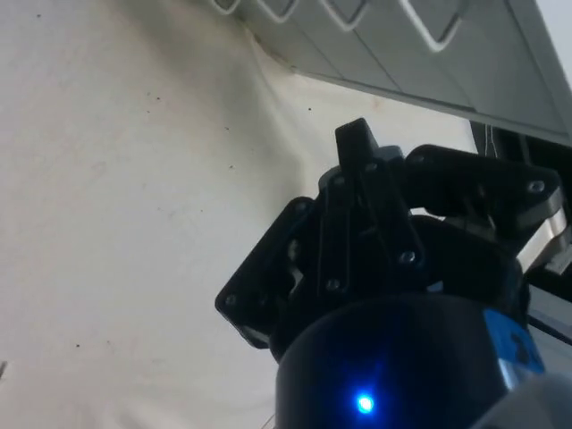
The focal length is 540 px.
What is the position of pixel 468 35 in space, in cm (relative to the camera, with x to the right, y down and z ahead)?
(11.4, -11.9, 34.5)

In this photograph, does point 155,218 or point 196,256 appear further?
point 196,256

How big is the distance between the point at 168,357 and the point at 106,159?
264 mm

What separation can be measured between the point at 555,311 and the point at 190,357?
1.481 metres

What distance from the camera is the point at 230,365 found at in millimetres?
740

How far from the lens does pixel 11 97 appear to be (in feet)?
1.529

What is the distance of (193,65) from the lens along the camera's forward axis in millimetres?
554

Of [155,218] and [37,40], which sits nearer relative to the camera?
[37,40]

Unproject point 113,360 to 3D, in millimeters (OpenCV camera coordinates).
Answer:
(-197, 155, 621)

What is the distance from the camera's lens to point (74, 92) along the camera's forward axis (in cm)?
49.6

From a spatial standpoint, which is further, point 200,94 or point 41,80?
point 200,94

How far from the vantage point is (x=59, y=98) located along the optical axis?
490 millimetres

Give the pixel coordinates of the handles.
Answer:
(357, 13)

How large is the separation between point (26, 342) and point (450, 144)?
0.654 meters

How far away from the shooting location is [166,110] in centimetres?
55.5

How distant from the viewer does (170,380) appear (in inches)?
26.81

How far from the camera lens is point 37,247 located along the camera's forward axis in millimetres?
523

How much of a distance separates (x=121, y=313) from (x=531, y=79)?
466mm
